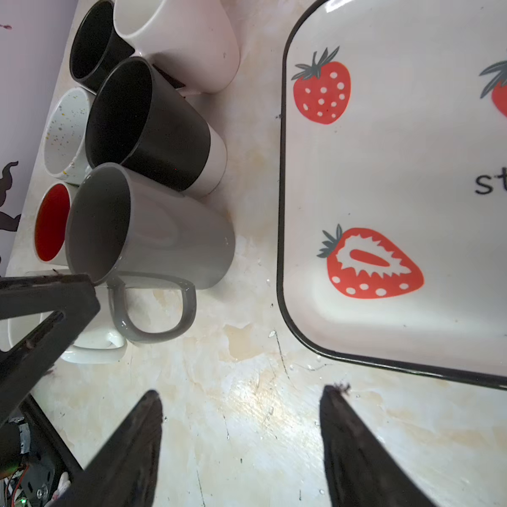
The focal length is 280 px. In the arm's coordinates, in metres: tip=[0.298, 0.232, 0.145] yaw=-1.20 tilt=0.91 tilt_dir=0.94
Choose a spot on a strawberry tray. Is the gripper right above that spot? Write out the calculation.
Strawberry tray: at (468, 197)
Where the gripper would land: (332, 362)
Offset right in the picture ≈ 0.086 m
Offset up in the picture ≈ 0.091 m
Picture right, in the arm's axes = (cos(yaw), sin(yaw)) = (cos(-1.20), sin(-1.20)) = (0.362, -0.932)
Picture up, in the arm's axes = (-sin(yaw), cos(yaw)) = (0.932, 0.362)
Move = offset right × picture right + offset up × picture up = 0.086 × (0.362, -0.932) + 0.091 × (0.932, 0.362) = (0.116, -0.047) m
New position = tip + move = (0.298, 0.232) + (0.116, -0.047) = (0.414, 0.185) m
Length of the move = √(0.116² + (-0.047)²) = 0.125 m
Lined up (within 0.02 m)? 0.125 ≥ 0.02, so no
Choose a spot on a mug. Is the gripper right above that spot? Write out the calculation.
Mug: at (147, 238)
Where the gripper would land: (332, 362)
Offset right in the picture ≈ -0.087 m
Offset up in the picture ≈ 0.072 m
Picture right, in the arm's axes = (cos(yaw), sin(yaw)) = (cos(-1.20), sin(-1.20)) = (0.362, -0.932)
Picture up, in the arm's axes = (-sin(yaw), cos(yaw)) = (0.932, 0.362)
Move = offset right × picture right + offset up × picture up = -0.087 × (0.362, -0.932) + 0.072 × (0.932, 0.362) = (0.036, 0.107) m
New position = tip + move = (0.298, 0.232) + (0.036, 0.107) = (0.334, 0.339) m
Length of the move = √(0.036² + 0.107²) = 0.113 m
Lined up (within 0.02 m)? 0.113 ≥ 0.02, so no
